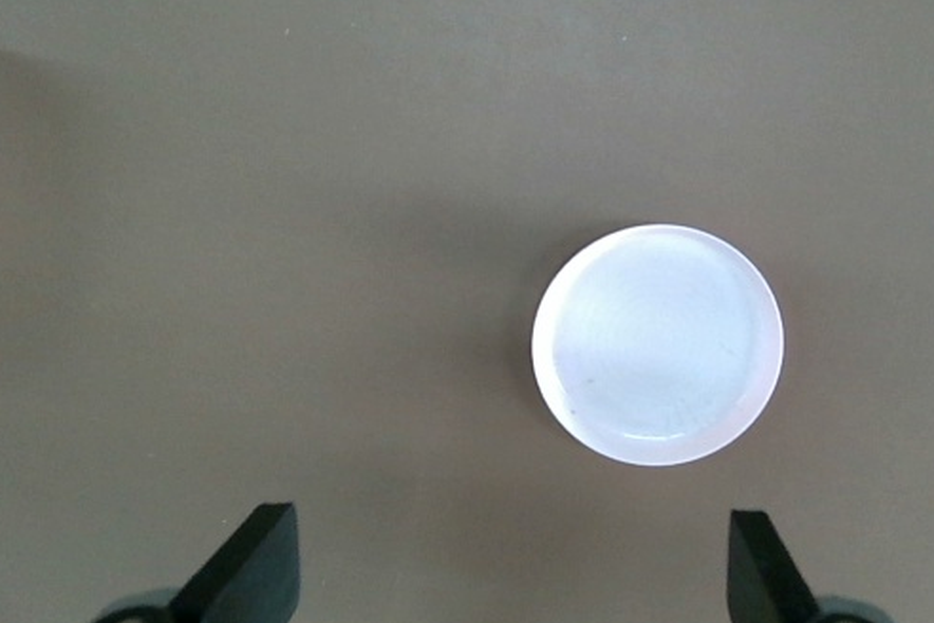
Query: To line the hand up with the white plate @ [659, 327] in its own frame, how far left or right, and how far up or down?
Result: right: 83 millimetres, down: 36 millimetres
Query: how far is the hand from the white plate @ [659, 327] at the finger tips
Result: 397 millimetres
